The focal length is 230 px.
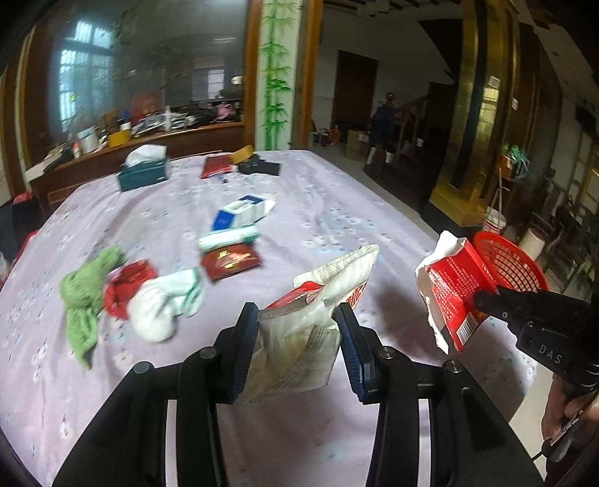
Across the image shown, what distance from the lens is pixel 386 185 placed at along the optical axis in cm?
263.5

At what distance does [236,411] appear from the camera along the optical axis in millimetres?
149

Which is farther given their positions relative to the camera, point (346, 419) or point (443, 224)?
point (443, 224)

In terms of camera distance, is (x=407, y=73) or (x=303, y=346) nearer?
(x=303, y=346)

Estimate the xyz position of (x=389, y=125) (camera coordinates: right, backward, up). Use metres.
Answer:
(1.176, -2.491, 1.588)

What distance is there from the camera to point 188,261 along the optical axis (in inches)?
11.42

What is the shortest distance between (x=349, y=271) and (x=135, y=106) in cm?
115.2

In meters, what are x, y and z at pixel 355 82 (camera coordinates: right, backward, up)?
(1.187, -3.741, 3.449)

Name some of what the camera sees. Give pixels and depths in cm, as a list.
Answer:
- crumpled white wrapper (318, 300): 11.5 cm
- pale wrapper (299, 337): 9.9 cm
- matt lilac printed cloth (336, 210): 42.7 cm

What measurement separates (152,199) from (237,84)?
0.752 metres

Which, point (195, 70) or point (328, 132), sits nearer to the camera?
point (195, 70)

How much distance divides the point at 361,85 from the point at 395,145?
2.208m

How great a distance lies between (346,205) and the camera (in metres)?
0.445

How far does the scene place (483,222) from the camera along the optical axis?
67.13 inches

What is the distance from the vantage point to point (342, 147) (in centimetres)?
400.2

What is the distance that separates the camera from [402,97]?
12.962 ft

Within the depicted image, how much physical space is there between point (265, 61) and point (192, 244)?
97.9cm

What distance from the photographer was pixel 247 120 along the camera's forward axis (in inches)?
33.16
